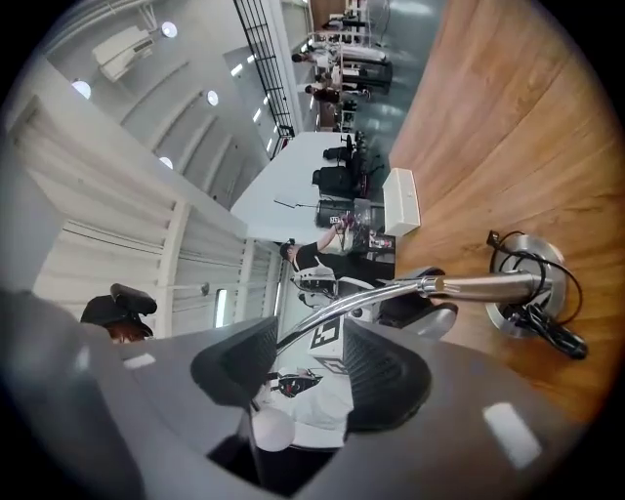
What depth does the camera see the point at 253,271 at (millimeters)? 3904 millimeters.
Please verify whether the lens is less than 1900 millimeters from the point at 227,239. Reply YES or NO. NO
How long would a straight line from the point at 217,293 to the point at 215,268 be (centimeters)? Roughly 54.4 centimeters.
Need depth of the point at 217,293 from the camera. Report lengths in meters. I'd say 2.081 meters.
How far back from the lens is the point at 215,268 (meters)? The point at 215,268 sits about 2.411 meters away.
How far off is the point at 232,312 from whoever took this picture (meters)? 3.028 meters.
